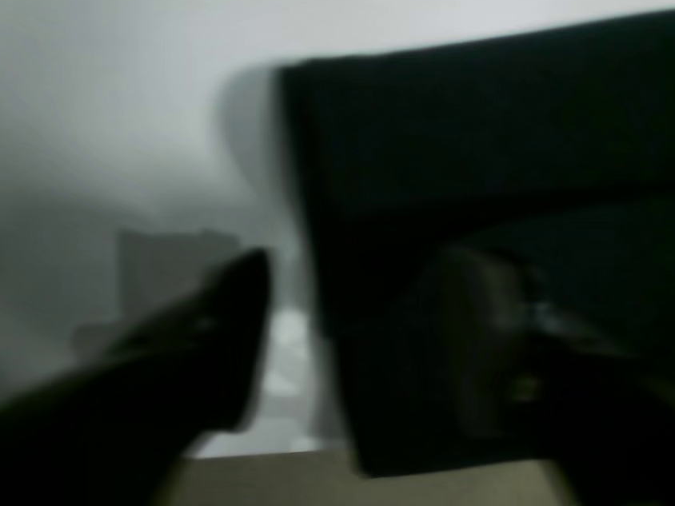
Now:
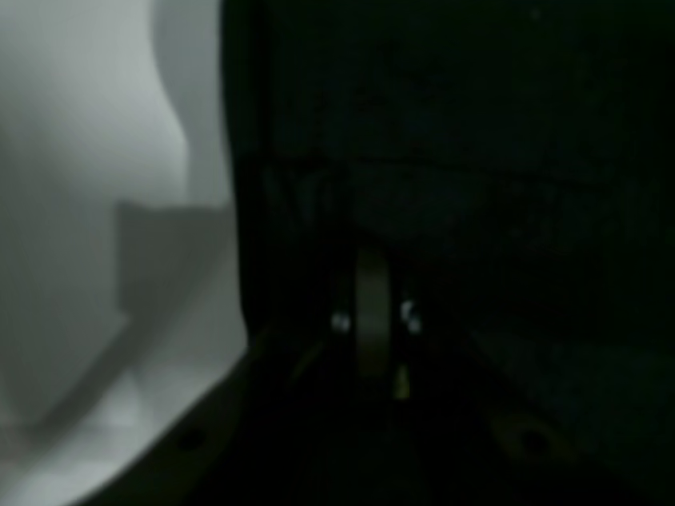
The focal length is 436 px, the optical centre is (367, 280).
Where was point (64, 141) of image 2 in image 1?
[183, 110]
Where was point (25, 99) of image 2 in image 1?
[150, 83]
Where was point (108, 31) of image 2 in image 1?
[207, 19]
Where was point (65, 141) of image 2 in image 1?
[184, 109]
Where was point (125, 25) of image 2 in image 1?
[220, 11]
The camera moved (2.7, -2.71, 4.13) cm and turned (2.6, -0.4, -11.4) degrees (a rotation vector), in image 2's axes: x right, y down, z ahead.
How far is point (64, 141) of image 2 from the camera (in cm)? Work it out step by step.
In image 1: (183, 110)
Lens distortion: small
Corrected for the turn = (183, 110) rotated by (-2.6, 0.4, 11.4) degrees = (224, 101)
Parallax in x = 224 - 64 = 160 px
Pixels from centre = 224 - 367 = -143 px
Depth = (focal length * move right - pixels from centre * move ahead) / parallax = (436 * 2.7 - (-143) * 4.13) / 160 = (1177.2 - (-590.59)) / 160 = 1767.79 / 160 = 11.0 cm
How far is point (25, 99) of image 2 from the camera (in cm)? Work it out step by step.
In image 1: (150, 83)
Lens distortion: small
Corrected for the turn = (150, 83) rotated by (-2.6, 0.4, 11.4) degrees = (198, 69)
Parallax in x = 198 - 25 = 173 px
Pixels from centre = 198 - 367 = -169 px
Depth = (focal length * move right - pixels from centre * move ahead) / parallax = (436 * 2.7 - (-169) * 4.13) / 173 = (1177.2 - (-697.97)) / 173 = 1875.17 / 173 = 10.8 cm
